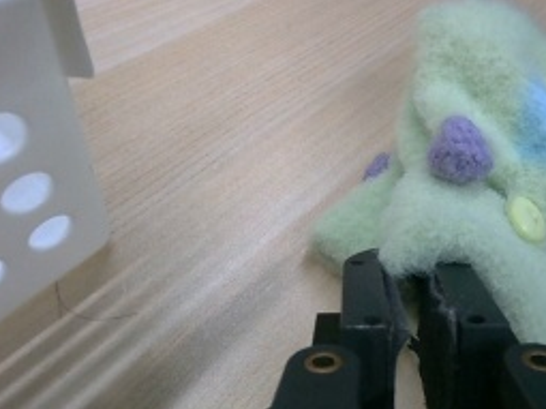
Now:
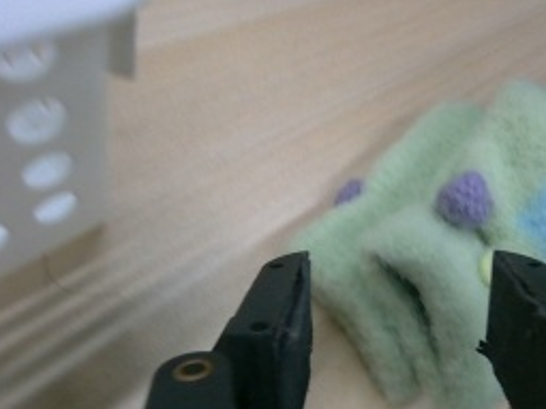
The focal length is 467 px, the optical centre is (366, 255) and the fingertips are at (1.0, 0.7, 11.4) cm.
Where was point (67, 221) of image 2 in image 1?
[68, 245]
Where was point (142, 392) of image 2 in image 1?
out of view
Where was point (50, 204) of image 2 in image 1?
[42, 229]
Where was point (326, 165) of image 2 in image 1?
[336, 147]
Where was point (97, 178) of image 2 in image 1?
[88, 196]
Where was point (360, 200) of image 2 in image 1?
[386, 173]
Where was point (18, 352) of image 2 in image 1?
[40, 387]
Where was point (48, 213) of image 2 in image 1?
[43, 239]
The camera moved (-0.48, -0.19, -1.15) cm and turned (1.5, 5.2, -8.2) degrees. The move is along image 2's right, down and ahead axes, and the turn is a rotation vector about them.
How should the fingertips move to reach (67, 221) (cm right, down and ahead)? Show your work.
Match in image 1: (68, 245)
Lens distortion: small
Corrected for the turn = (68, 245) rotated by (-1.5, -5.2, 8.2) degrees = (9, 209)
Shift in x = 9 - 67 = -58 px
Pixels from centre = 9 - 366 = -357 px
Depth = (focal length * move right - pixels from centre * move ahead) / shift = (467 * (-0.48) - (-357) * (-1.15)) / (-58) = (-224.16 - 410.55) / (-58) = -634.71 / (-58) = 10.9 cm
Right of the camera = (x - centre x) * depth / focal length = (67 - 366) * 10.9 / 467 = -7.0 cm
Down from the camera = (y - centre y) * depth / focal length = (221 - 255) * 10.9 / 467 = -0.8 cm
Offset = (right, down, depth) - fingertips = (-7.0, -0.8, 10.9) - (1.0, 0.7, 11.4) = (-8.0, -1.5, -0.5) cm
Between the fingers? no
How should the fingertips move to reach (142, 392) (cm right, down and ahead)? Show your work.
Match in image 1: out of view, so can't triangulate
Depth ≈ 11.5 cm
Right of the camera = (x - centre x) * depth / focal length = (142 - 366) * 11.5 / 467 = -5.5 cm
Down from the camera = (y - centre y) * depth / focal length = (392 - 255) * 11.5 / 467 = 3.4 cm
Offset = (right, down, depth) - fingertips = (-5.5, 3.4, 11.5) - (1.0, 0.7, 11.4) = (-6.5, 2.7, 0.1) cm
Between the fingers? no
